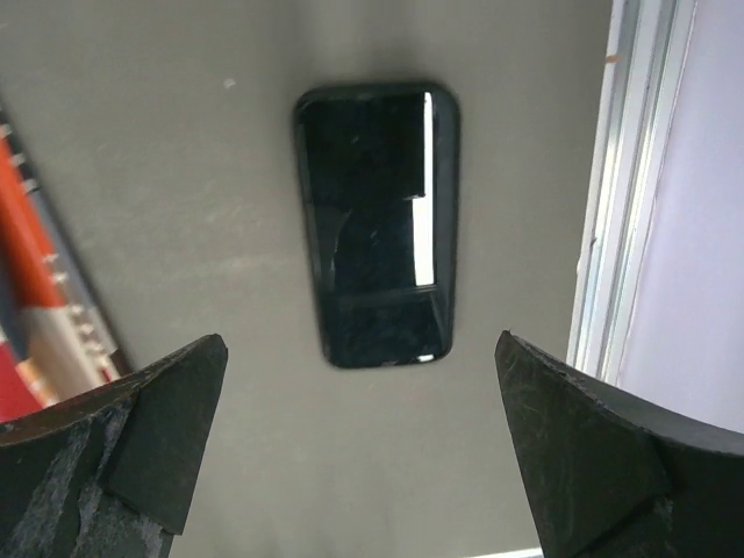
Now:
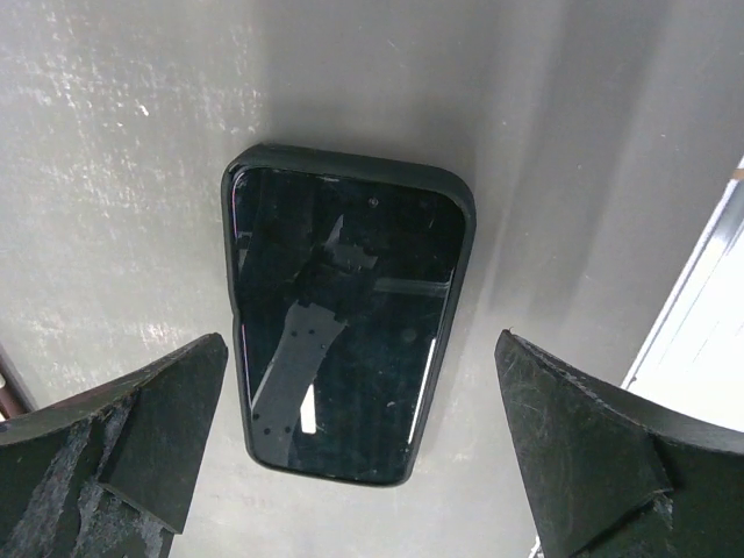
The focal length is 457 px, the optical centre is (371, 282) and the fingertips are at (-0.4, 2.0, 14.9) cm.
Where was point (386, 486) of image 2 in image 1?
[436, 359]
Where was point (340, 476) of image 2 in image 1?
[397, 361]
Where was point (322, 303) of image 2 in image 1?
[365, 201]
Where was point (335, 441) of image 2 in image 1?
[390, 326]
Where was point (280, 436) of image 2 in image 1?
[346, 332]
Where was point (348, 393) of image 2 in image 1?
[394, 275]
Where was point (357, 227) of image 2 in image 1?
[385, 130]
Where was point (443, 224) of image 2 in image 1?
[441, 115]
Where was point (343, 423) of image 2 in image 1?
[393, 312]
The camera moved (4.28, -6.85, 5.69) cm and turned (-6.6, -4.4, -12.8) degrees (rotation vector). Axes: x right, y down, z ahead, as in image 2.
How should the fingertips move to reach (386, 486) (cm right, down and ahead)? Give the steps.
In image 1: (436, 359)
Lens distortion: small
With the camera's turn undone = (436, 359) rotated by (6.6, 4.4, 12.8) degrees = (458, 323)
Shift in y = 323 − 486 = -163 px
Pixels from centre = 323 − 282 = 41 px
Depth = (focal length × move down − pixels from centre × move ahead) / shift = (457 × (-6.85) − 41 × 5.69) / (-163) = (-3130.45 − 233.29) / (-163) = -3363.74 / (-163) = 20.6 cm
Right of the camera = (x − centre x) × depth / focal length = (386 − 371) × 20.6 / 457 = 0.7 cm
Down from the camera = (y − centre y) × depth / focal length = (486 − 282) × 20.6 / 457 = 9.2 cm
From the fingertips = (right, down, depth) − fingertips = (0.7, 9.2, 20.6) − (-0.4, 2.0, 14.9) = (1.1, 7.2, 5.7) cm
Between the fingers? no
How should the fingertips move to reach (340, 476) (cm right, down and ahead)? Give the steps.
In image 1: (397, 361)
Lens distortion: small
With the camera's turn undone = (397, 361) rotated by (6.6, 4.4, 12.8) degrees = (419, 316)
Shift in y = 316 − 476 = -160 px
Pixels from centre = 316 − 282 = 34 px
Depth = (focal length × move down − pixels from centre × move ahead) / shift = (457 × (-6.85) − 34 × 5.69) / (-160) = (-3130.45 − 193.46) / (-160) = -3323.91 / (-160) = 20.8 cm
Right of the camera = (x − centre x) × depth / focal length = (340 − 371) × 20.8 / 457 = -1.4 cm
Down from the camera = (y − centre y) × depth / focal length = (476 − 282) × 20.8 / 457 = 8.8 cm
From the fingertips = (right, down, depth) − fingertips = (-1.4, 8.8, 20.8) − (-0.4, 2.0, 14.9) = (-1.0, 6.8, 5.9) cm
Between the fingers? no
